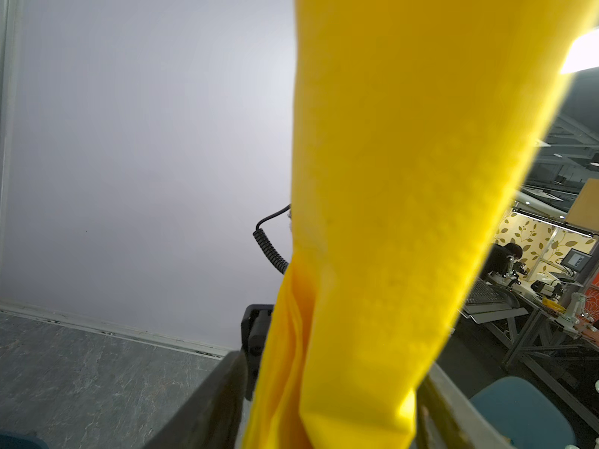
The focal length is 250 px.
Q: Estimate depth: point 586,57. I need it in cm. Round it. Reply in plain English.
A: The range from the camera to point 586,57 is 40 centimeters.
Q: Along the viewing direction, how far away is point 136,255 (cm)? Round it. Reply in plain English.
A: In camera coordinates, point 136,255 has a depth of 67 centimeters.
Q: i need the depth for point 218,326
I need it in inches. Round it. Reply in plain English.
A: Measured from the camera, point 218,326 is 29 inches away.
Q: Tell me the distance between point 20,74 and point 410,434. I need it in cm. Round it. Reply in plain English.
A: The segment joining point 20,74 and point 410,434 has a length of 84 centimeters.
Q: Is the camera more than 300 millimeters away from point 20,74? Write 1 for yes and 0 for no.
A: 1
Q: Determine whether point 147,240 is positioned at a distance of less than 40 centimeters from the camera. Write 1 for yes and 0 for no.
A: 0
